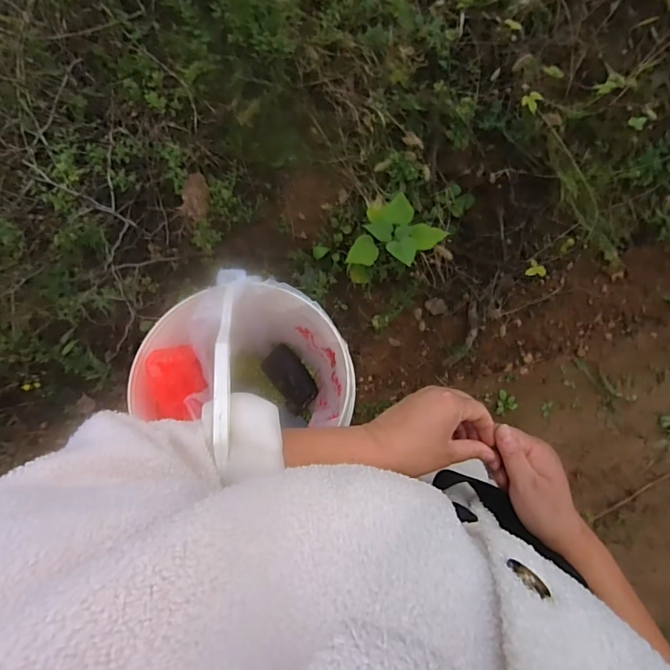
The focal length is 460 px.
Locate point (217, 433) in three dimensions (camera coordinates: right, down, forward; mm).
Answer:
(-91, 76, 357)

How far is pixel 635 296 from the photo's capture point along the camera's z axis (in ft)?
4.25

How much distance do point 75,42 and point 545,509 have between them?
151.8 cm

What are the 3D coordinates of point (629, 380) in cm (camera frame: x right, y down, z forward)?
(83.9, 13.1, 131.4)

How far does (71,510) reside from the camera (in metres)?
0.20

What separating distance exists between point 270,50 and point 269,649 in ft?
3.48

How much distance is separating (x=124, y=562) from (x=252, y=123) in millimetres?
1134

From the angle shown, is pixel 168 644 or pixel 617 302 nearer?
pixel 168 644

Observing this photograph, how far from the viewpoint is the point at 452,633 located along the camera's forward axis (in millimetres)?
192

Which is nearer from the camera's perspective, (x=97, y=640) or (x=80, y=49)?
(x=97, y=640)

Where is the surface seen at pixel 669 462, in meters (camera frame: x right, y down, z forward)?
(0.928, 0.353, 1.281)

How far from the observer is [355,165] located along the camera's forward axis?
3.484 feet

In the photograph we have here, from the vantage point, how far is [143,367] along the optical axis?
466 millimetres

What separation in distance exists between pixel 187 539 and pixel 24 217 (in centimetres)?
111.1

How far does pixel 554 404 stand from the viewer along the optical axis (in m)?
1.34

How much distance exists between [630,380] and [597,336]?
154 mm

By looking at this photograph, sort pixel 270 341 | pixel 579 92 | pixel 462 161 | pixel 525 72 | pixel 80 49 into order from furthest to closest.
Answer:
1. pixel 80 49
2. pixel 462 161
3. pixel 579 92
4. pixel 525 72
5. pixel 270 341

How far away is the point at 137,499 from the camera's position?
0.22 meters

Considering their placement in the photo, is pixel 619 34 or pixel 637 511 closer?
pixel 619 34

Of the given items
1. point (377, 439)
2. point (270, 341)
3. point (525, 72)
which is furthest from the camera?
point (525, 72)

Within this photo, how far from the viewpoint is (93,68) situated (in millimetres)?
1298

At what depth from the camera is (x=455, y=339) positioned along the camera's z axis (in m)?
1.31

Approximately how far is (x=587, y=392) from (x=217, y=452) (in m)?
1.28
